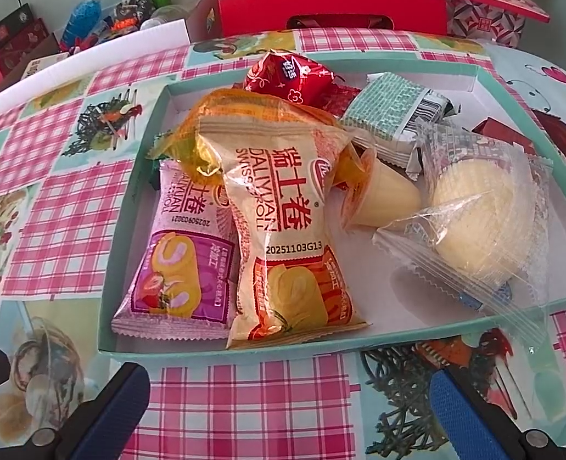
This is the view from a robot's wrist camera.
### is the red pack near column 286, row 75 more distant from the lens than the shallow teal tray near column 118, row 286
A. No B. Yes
B. Yes

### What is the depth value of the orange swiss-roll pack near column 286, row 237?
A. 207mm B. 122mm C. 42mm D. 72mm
B. 122mm

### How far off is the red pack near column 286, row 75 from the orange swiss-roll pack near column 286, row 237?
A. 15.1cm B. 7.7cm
A. 15.1cm

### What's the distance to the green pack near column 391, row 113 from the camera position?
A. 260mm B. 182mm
B. 182mm

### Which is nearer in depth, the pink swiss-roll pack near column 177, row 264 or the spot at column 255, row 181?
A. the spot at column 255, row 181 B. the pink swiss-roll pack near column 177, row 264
A. the spot at column 255, row 181

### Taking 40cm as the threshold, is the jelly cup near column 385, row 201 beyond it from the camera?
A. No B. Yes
A. No

